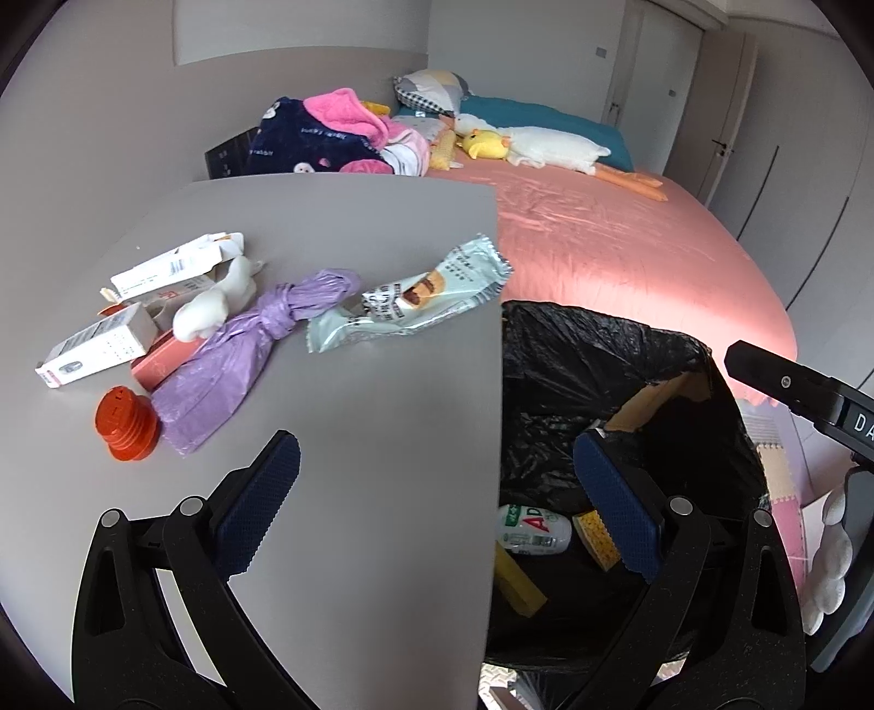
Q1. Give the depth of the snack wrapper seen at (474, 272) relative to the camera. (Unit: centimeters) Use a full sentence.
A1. The distance between the lens and the snack wrapper seen at (474, 272) is 21.1 cm.

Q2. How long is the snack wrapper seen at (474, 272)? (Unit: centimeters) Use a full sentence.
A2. End to end, the snack wrapper seen at (474, 272) spans about 12.5 cm.

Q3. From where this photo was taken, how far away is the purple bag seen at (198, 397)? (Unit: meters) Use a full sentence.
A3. From the viewpoint of this photo, the purple bag seen at (198, 397) is 0.162 m away.

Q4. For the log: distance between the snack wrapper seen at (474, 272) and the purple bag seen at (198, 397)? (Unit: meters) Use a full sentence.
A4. Measured in 3D, the distance from the snack wrapper seen at (474, 272) to the purple bag seen at (198, 397) is 0.189 m.

